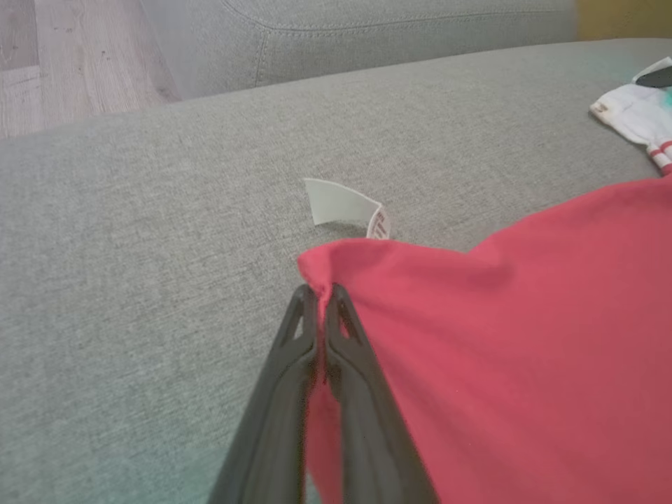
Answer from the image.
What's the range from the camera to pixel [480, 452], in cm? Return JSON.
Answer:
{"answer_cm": 10.3}
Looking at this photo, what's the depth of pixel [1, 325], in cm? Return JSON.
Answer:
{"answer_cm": 11.0}
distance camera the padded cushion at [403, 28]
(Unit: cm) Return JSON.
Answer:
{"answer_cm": 37.8}
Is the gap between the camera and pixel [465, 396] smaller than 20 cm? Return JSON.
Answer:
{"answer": true}
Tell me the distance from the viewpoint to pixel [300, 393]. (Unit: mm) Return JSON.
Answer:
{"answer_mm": 67}
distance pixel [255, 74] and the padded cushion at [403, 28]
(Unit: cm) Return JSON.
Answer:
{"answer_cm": 16.9}
